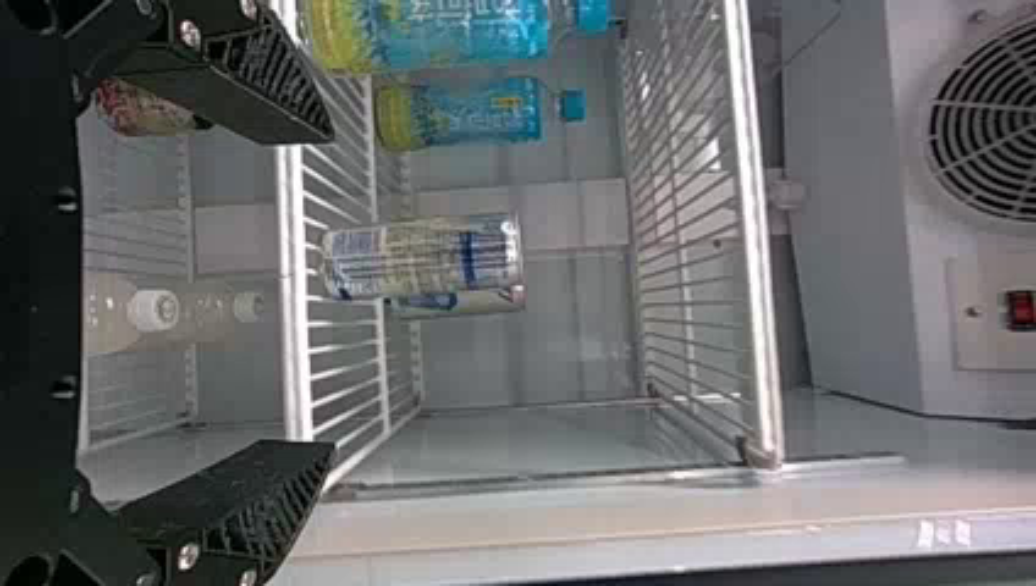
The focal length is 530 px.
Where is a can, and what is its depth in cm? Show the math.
Position in the image: (433, 255)
Endpoints: (323, 265), (520, 249)
Apparent size = √((520 − 323)² + (265 − 249)²) = 198 px
Real size ≈ 13.2 cm
Distance = focal length × real size / apparent size = 530 × 13.2 / 198 = 35.3 cm
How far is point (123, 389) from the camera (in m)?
0.580
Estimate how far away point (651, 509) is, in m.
0.298
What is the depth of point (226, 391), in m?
0.658
